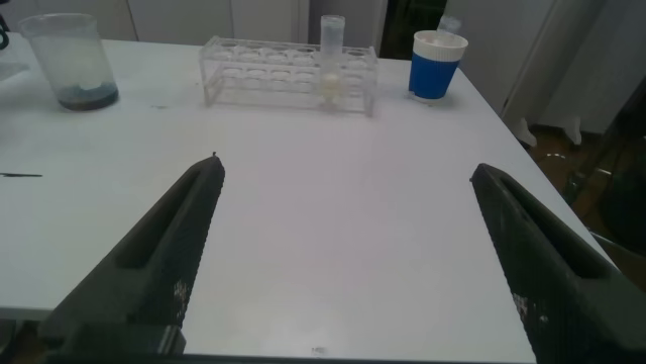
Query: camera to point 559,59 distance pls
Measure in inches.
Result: About 61.2 inches from the camera.
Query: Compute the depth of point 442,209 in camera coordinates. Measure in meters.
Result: Approximately 0.330 meters.
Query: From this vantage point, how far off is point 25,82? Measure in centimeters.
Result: Somewhere near 48.9 centimeters.
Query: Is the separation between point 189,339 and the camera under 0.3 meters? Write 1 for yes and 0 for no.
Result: 1
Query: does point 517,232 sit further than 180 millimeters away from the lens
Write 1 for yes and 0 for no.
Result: 0
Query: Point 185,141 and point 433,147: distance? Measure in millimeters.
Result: Approximately 309 millimeters.
